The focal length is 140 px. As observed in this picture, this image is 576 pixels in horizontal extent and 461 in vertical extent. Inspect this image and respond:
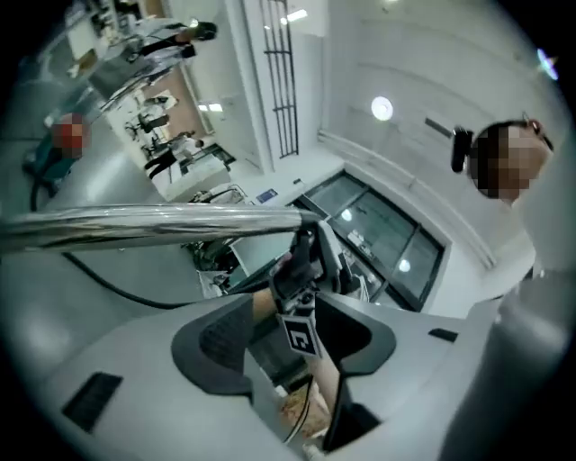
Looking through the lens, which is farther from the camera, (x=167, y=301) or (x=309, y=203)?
(x=309, y=203)

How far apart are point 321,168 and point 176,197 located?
12.783ft

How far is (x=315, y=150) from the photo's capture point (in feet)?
13.479

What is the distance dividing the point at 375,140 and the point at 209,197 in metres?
4.697

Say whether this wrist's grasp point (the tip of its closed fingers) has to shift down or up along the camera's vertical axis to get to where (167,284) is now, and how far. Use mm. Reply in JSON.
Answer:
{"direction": "down", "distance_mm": 576}

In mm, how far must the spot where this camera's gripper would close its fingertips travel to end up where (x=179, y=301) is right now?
1808

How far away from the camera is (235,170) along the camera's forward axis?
3.906 metres

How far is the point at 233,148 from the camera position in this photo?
15.973ft

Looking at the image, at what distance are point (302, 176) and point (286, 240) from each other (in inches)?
68.70

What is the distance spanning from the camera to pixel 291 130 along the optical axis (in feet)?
10.927

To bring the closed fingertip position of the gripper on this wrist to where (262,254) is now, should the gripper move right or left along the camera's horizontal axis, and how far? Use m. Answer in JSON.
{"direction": "left", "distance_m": 0.530}

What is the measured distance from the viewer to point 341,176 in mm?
3965

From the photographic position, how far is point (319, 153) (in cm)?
401.0

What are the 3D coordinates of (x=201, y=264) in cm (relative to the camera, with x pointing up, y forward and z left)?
(-64.9, 216.4, 154.1)

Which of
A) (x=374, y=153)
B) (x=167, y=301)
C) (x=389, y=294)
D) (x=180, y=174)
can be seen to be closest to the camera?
(x=167, y=301)

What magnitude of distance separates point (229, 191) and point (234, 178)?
3.789 feet

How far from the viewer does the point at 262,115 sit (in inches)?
95.05

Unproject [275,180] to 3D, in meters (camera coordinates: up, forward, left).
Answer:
(1.234, 3.423, 0.301)

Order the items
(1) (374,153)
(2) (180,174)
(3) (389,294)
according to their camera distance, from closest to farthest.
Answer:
1. (3) (389,294)
2. (1) (374,153)
3. (2) (180,174)

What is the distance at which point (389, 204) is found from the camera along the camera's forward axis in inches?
128.13

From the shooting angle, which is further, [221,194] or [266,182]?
[266,182]

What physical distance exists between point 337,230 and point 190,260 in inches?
114.28

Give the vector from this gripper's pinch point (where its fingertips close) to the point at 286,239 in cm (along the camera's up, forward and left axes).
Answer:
(-20.4, 281.7, 2.5)

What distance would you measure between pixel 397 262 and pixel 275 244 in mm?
2648

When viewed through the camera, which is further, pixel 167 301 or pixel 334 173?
pixel 334 173

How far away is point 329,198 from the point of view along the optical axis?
3.520 meters

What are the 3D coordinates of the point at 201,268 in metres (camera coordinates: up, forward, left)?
(-0.728, 2.146, 1.536)
